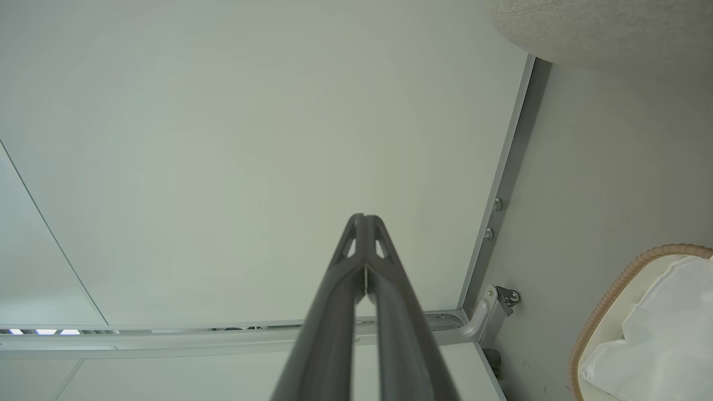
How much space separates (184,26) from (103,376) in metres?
0.866

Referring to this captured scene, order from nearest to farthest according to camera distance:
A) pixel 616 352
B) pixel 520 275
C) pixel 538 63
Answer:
1. pixel 616 352
2. pixel 538 63
3. pixel 520 275

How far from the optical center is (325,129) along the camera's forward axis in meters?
0.599

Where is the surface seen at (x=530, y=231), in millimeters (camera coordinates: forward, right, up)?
(667, 429, -77)

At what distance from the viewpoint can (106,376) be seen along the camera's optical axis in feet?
2.192

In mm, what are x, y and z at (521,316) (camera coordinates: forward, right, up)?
(706, 431, -303)

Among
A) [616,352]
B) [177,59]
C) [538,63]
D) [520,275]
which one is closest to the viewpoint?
[616,352]

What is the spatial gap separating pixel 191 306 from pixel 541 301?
3.113 ft

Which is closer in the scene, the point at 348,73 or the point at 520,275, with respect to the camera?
the point at 348,73

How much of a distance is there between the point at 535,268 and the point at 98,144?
1025 mm

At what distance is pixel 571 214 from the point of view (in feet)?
1.797

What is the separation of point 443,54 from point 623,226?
0.446m

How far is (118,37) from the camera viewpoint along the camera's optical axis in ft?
1.569

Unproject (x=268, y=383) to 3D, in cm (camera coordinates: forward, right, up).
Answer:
(68.7, -22.3, -46.6)

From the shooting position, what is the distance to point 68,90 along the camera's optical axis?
0.505m

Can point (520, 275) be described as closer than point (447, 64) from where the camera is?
No

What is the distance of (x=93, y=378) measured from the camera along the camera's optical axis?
2.173 feet

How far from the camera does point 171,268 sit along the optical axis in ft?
2.409

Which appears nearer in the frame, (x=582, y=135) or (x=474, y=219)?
(x=582, y=135)

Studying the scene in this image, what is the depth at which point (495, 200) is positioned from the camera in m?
0.766

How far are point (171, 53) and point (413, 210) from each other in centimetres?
62.4

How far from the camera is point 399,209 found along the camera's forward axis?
71.0 centimetres

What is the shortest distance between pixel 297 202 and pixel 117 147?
40.1 cm
